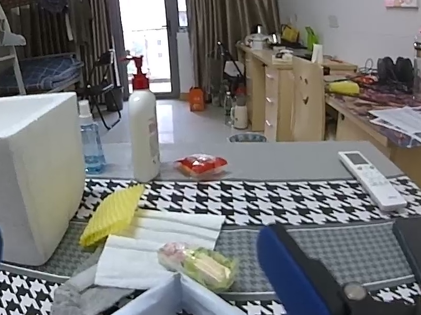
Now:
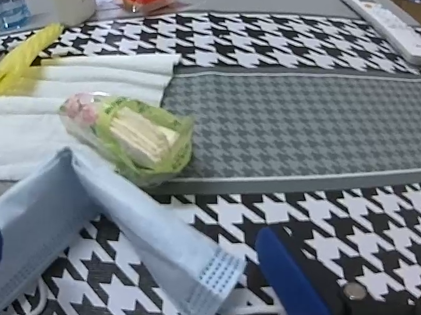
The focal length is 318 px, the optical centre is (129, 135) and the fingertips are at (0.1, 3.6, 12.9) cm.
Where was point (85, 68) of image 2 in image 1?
[164, 222]
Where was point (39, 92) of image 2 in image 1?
[138, 235]
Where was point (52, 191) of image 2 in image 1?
[167, 294]
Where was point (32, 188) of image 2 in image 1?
[160, 291]
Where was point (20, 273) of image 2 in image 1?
out of view
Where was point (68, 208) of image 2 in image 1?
[169, 305]
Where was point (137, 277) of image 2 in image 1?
out of view
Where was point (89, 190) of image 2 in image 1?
[188, 294]
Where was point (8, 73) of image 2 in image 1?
[112, 218]
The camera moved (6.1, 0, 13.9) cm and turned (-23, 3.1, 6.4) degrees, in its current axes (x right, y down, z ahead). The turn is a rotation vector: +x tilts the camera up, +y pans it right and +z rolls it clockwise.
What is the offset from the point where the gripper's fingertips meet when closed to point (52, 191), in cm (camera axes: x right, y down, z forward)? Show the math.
In image 1: (167, 294)
Lens distortion: too large to triangulate
Estimated depth ≈ 13.3 cm
Right of the camera = (x - centre x) · depth / focal length = (52 - 129) · 13.3 / 318 = -3.2 cm
Down from the camera = (y - centre y) · depth / focal length = (191 - 135) · 13.3 / 318 = 2.3 cm
From the fingertips = (right, down, depth) - fingertips = (-3.2, 2.3, 13.3) - (0.1, 3.6, 12.9) = (-3.3, -1.3, 0.4) cm
Would closing now pinch that exact spot? maybe
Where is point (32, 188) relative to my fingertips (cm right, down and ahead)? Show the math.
In image 1: (160, 291)
Lens distortion: too large to triangulate
Estimated depth ≈ 12.7 cm
Right of the camera ≈ -4.0 cm
Down from the camera ≈ 2.2 cm
From the fingertips = (right, down, depth) - fingertips = (-4.0, 2.2, 12.7) - (0.1, 3.6, 12.9) = (-4.1, -1.4, -0.2) cm
Would closing now pinch that exact spot? maybe
